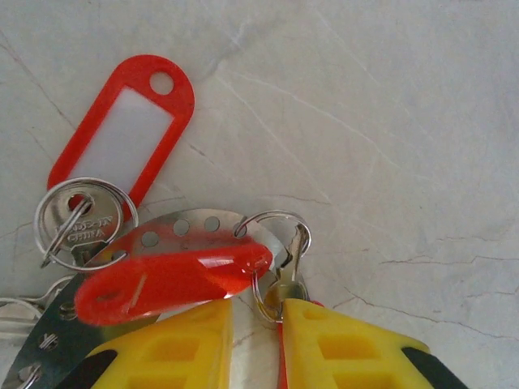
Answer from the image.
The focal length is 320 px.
Is it untrue that the metal key at (290, 272) is not left of the glossy red tag at (170, 280)?
[A] no
[B] yes
[A]

Would pulling the glossy red tag at (170, 280) toward the metal key at (290, 272) mean dragging it to the right in the image?
[A] yes
[B] no
[A]

